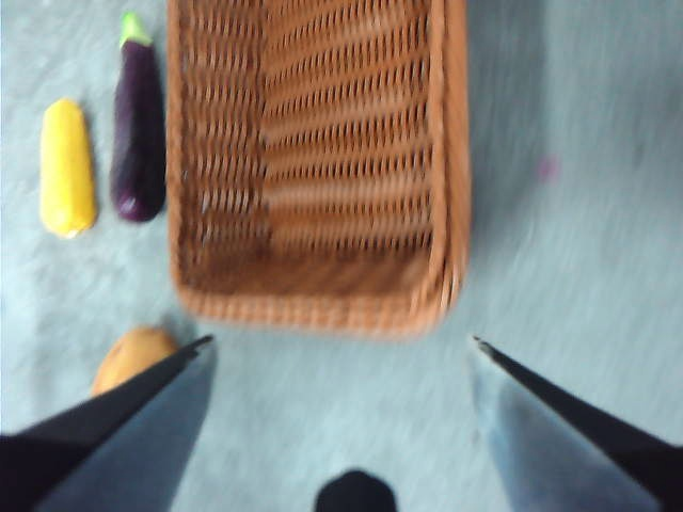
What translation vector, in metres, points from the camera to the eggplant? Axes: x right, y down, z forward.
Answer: -0.167, -0.070, 0.382
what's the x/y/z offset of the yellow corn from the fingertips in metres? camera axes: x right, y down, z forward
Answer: -0.262, -0.085, 0.316
